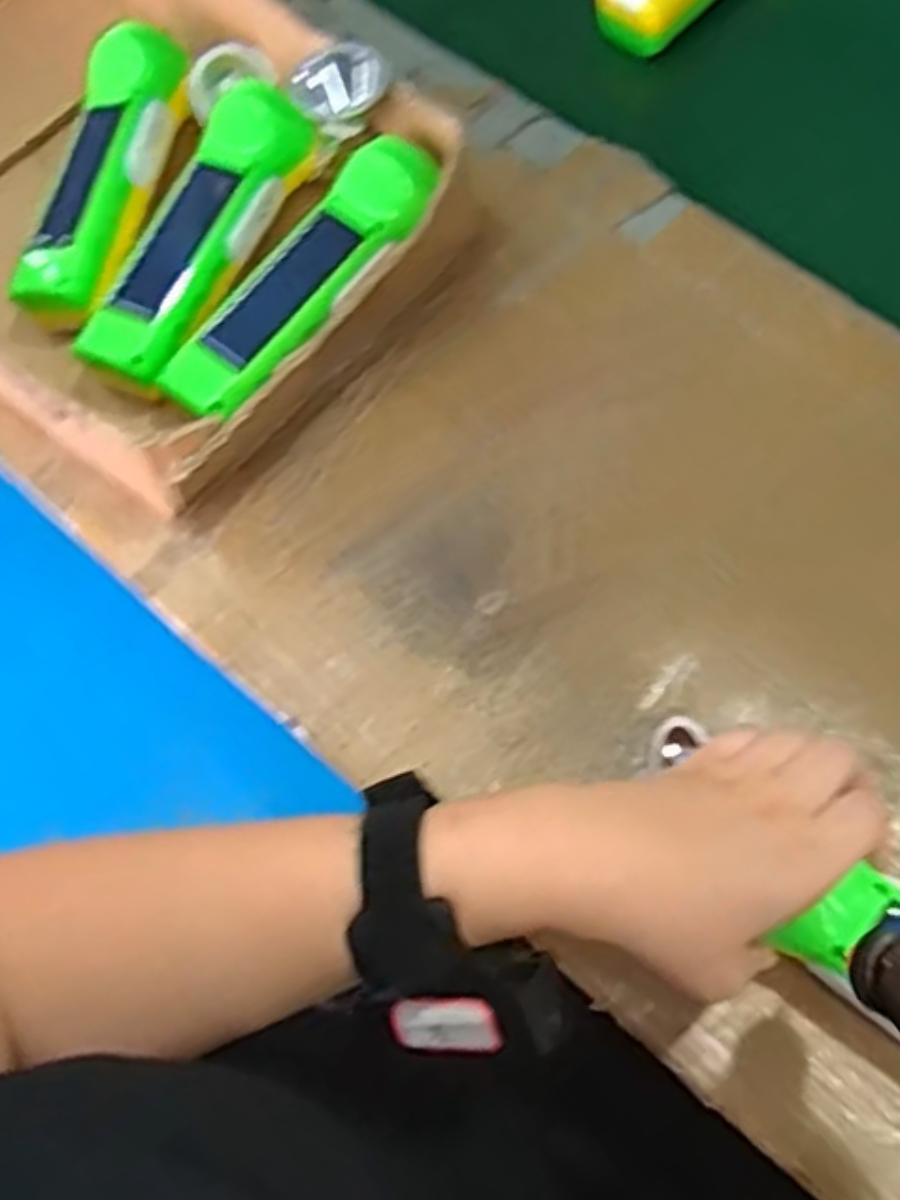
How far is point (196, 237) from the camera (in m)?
0.51
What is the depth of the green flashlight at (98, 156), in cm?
54.5
